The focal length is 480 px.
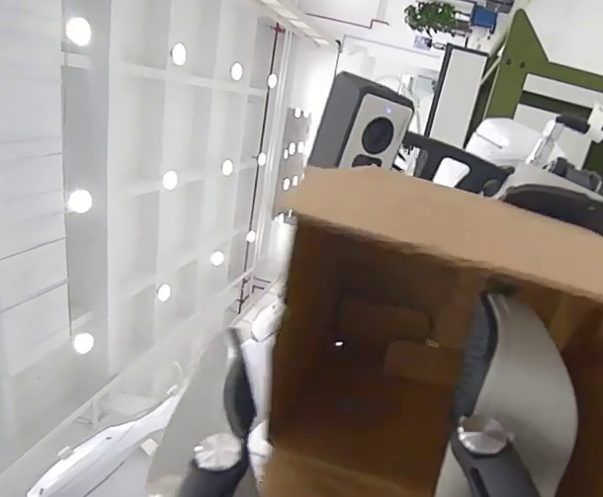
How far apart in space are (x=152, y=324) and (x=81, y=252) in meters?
1.195

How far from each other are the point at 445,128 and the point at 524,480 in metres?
1.579

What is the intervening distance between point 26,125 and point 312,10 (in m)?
3.819

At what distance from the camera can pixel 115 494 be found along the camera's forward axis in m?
0.428

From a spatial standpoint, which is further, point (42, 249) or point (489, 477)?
point (42, 249)

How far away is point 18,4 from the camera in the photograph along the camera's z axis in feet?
13.075

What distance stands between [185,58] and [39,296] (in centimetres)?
288.6

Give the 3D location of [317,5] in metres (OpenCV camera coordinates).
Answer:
(0.202, -3.011, 6.313)

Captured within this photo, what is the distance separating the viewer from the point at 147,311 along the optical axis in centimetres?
552.9

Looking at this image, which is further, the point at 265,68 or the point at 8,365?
the point at 265,68

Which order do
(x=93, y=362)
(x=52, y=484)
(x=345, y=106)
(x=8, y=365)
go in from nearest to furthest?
(x=345, y=106) < (x=52, y=484) < (x=8, y=365) < (x=93, y=362)

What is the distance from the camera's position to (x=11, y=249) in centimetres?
412.6

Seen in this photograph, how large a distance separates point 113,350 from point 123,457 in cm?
512.4

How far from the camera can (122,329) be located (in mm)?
5222

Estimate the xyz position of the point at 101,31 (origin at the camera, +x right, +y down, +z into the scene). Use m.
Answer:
(-1.715, -1.859, 4.554)

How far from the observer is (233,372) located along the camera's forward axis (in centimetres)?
10.3

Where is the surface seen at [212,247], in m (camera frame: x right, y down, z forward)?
(-1.173, -0.018, 6.424)

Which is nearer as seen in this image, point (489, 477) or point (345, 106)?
point (489, 477)

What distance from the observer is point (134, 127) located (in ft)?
16.555

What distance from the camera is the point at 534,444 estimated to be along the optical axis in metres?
0.079

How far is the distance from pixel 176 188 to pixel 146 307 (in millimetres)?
1387

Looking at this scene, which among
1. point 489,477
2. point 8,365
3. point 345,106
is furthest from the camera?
point 8,365

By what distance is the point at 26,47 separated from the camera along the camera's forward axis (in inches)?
160.63
